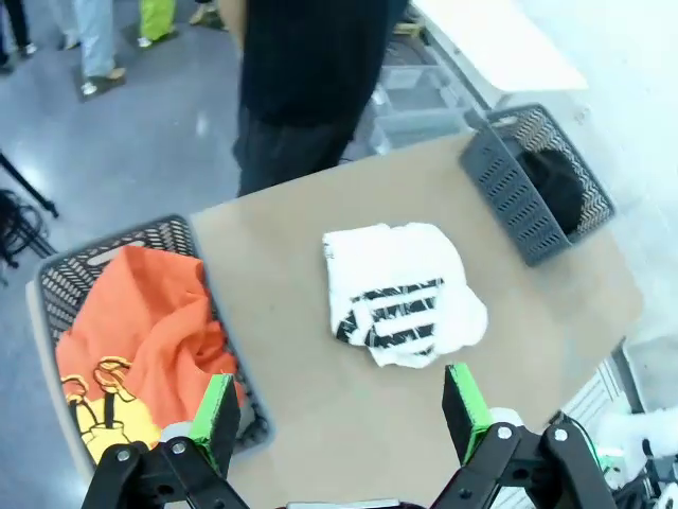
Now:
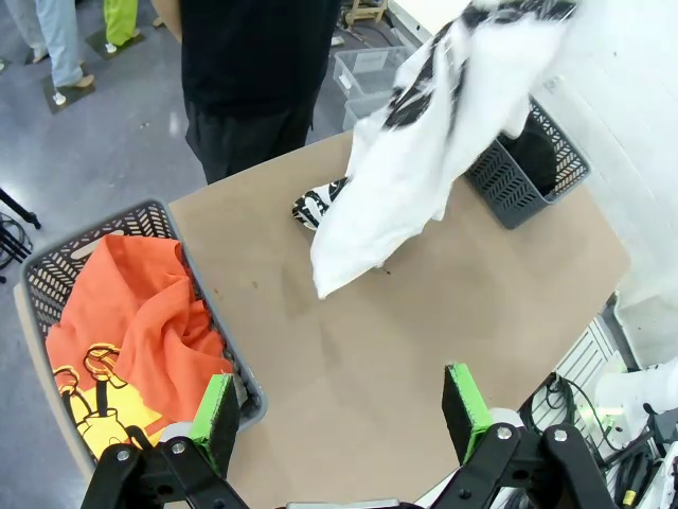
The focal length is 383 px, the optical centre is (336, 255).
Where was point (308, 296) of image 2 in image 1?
[326, 323]
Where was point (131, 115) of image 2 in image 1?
[160, 112]
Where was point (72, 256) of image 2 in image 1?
[89, 262]
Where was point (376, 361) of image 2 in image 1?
[387, 392]
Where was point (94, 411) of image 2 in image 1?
[100, 423]
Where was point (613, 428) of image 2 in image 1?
[611, 469]
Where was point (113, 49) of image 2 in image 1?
[147, 43]
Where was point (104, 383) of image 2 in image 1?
[112, 395]
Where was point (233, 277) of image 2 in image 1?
[251, 296]
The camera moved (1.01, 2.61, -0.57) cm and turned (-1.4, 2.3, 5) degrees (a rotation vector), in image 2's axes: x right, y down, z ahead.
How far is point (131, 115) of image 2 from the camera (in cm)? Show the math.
In image 1: (160, 112)
Lens distortion: too large to triangulate
Depth by eye ~ 163.1 cm
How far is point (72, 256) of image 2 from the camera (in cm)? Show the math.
In image 1: (89, 262)
Lens distortion: too large to triangulate
Depth by eye ~ 42.5 cm
